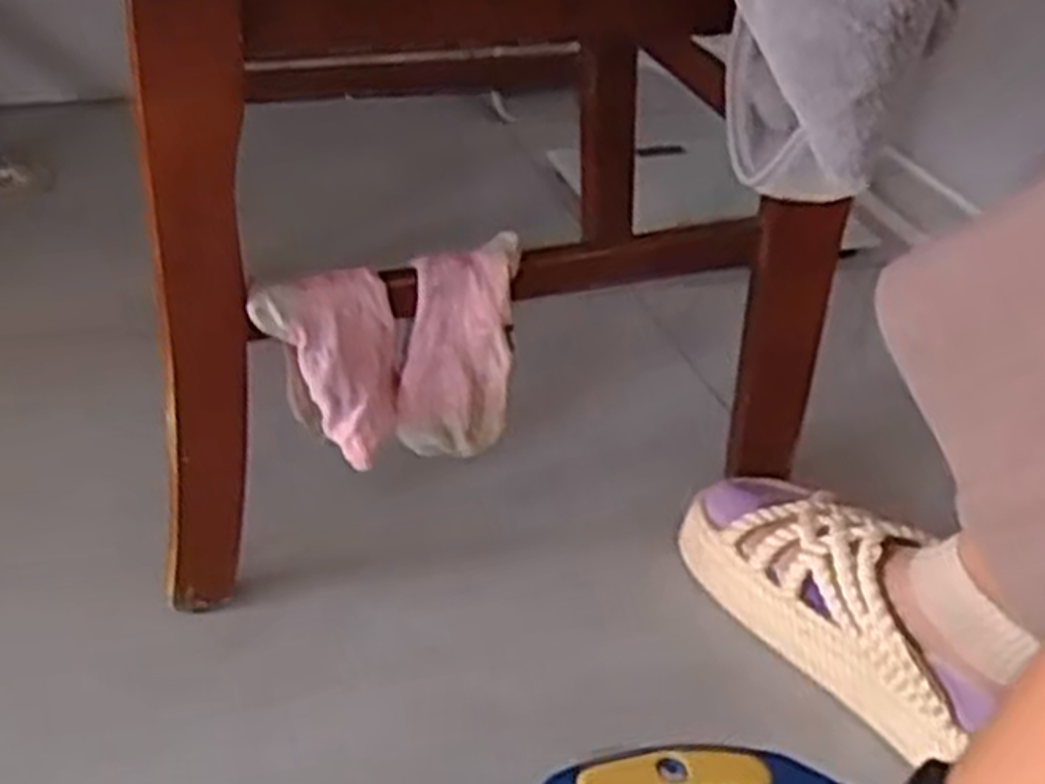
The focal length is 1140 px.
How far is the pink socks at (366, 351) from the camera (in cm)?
64.8
